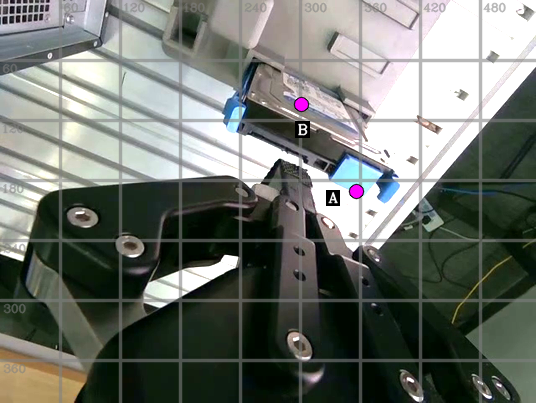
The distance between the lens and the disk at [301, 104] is 22.2 cm.
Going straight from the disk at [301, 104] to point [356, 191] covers 6.8 cm.
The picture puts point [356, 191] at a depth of 21.3 cm.
